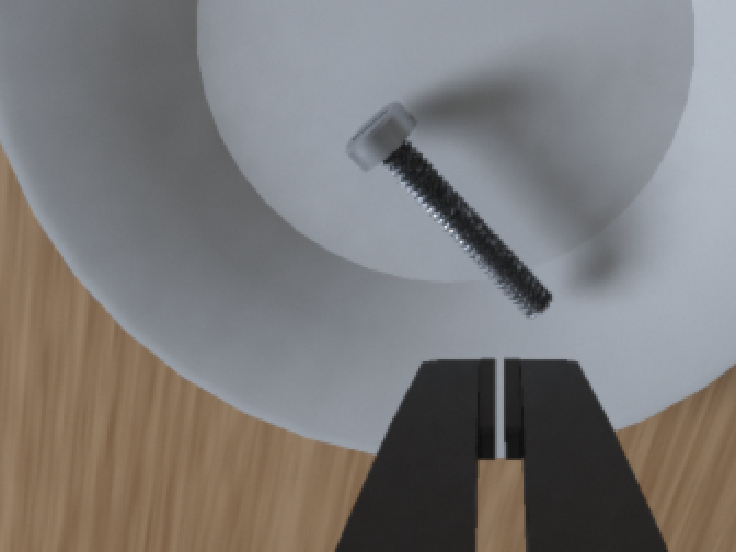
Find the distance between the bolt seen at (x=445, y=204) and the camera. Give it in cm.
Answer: 22.4
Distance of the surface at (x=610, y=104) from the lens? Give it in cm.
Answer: 22.4
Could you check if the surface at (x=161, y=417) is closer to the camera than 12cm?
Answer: no
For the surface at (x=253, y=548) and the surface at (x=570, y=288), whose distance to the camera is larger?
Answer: surface at (x=253, y=548)
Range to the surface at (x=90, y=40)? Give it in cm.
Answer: 22.4
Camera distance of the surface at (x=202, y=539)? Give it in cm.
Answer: 29.1
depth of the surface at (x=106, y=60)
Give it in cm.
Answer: 22.6
